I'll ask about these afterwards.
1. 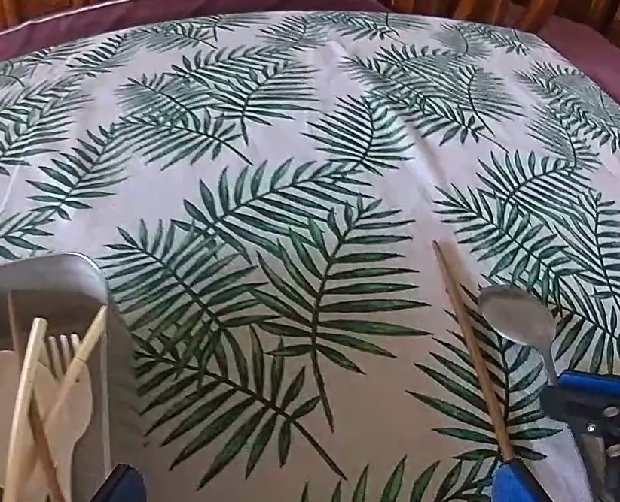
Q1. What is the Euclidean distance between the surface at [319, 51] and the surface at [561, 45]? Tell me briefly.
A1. Roughly 74.3 cm in a straight line.

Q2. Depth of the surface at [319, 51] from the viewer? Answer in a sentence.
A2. I'd say 44.5 cm.

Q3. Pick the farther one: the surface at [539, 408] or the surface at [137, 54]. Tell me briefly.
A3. Farther: the surface at [137, 54]

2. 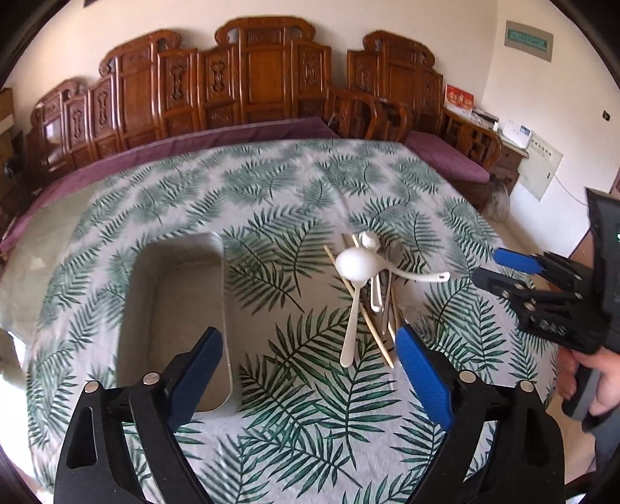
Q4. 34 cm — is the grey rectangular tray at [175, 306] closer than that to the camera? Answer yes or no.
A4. yes

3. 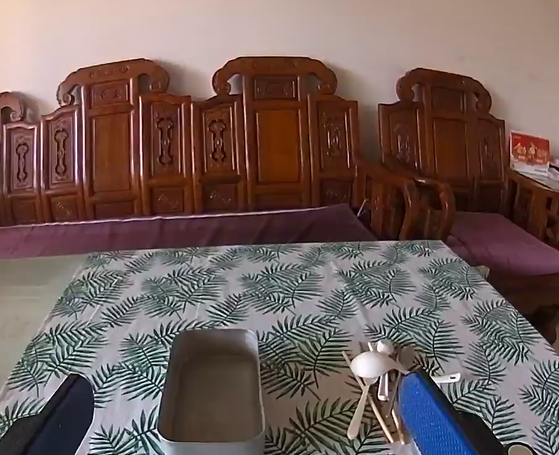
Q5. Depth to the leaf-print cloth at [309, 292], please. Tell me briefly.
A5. Around 75.0 cm.

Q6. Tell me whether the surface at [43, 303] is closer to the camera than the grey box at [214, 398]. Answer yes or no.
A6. no

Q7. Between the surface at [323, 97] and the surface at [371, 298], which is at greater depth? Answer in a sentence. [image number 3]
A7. The surface at [323, 97] is more distant.

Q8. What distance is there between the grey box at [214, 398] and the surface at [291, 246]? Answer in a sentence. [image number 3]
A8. I get 52.7 cm.

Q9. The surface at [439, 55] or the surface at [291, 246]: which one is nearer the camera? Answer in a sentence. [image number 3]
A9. I'd say the surface at [291, 246].

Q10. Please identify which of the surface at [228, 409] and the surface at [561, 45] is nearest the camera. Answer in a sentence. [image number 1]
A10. The surface at [228, 409] sits closer.

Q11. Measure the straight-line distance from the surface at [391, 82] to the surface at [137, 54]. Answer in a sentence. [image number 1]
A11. It comes to 25.9 cm.

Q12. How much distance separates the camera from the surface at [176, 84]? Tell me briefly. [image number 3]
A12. Roughly 151.5 cm.

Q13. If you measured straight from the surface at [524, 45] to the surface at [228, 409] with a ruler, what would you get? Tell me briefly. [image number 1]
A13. Approximately 62.6 cm.

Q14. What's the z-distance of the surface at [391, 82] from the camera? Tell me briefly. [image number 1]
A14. Maybe 41.3 cm.

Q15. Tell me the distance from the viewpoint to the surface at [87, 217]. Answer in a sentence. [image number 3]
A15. It's about 150.7 cm away.

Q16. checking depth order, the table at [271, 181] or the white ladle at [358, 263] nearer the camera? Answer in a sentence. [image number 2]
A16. I'd say the white ladle.

